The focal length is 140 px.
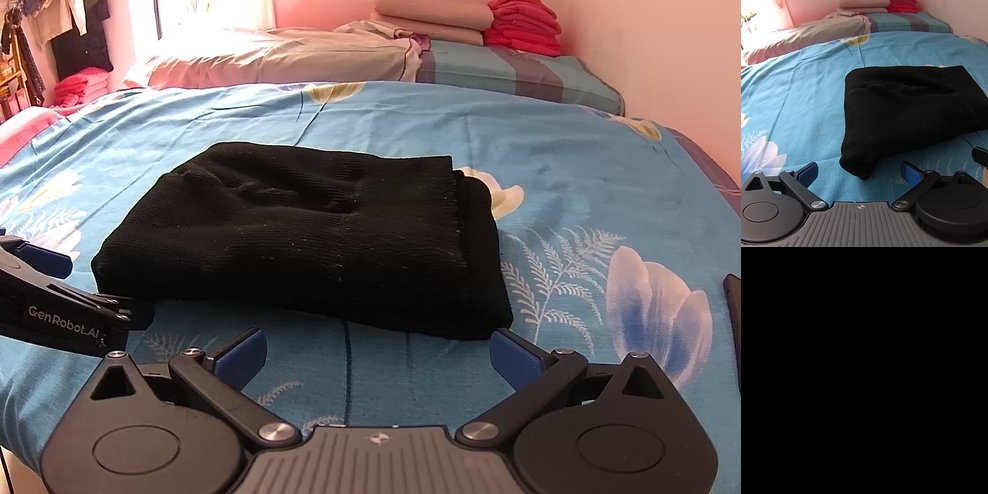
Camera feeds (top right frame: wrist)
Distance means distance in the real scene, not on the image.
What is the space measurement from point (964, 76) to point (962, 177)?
0.193 metres

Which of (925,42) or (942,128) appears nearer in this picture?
(942,128)

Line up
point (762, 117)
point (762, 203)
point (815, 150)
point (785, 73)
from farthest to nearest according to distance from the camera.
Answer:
point (785, 73) → point (762, 117) → point (815, 150) → point (762, 203)

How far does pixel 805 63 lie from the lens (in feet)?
1.317

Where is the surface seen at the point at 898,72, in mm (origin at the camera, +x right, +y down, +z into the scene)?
(53, -78, 204)

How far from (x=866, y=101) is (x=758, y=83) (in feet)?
1.396

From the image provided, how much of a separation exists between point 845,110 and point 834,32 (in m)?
0.839

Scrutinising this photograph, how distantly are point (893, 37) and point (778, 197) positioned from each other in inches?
21.55

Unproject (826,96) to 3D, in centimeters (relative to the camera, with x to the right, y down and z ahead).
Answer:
(-7.9, -5.9, 29.1)

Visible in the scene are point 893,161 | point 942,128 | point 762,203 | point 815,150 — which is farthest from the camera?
point 815,150

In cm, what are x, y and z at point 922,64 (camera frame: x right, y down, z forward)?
(15.0, -15.4, 32.6)

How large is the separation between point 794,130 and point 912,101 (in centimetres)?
20.2

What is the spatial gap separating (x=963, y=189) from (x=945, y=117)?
102mm

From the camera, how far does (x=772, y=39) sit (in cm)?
79.3

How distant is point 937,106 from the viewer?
0.520ft

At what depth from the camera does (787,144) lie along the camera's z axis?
21.6 cm

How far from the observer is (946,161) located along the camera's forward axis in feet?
0.525

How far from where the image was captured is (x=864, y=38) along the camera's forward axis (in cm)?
45.2

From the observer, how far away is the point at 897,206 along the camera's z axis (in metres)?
0.060

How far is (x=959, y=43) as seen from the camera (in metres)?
0.421

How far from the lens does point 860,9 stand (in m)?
0.943

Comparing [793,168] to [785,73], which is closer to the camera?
[793,168]

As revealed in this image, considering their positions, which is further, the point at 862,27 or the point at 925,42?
the point at 862,27
